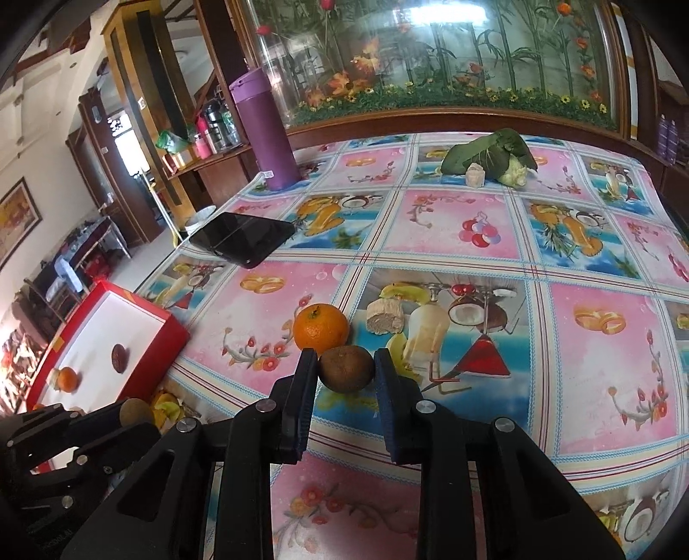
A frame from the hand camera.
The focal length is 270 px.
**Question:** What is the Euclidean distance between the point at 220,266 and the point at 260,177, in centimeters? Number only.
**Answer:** 26.7

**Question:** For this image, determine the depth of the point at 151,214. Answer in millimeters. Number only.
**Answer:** 2883

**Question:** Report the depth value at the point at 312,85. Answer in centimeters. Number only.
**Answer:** 104.9

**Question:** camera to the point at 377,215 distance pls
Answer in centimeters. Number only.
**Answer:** 28.2

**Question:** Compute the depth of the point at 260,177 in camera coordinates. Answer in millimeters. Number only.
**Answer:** 474

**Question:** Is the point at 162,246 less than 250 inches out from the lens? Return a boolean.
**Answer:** True

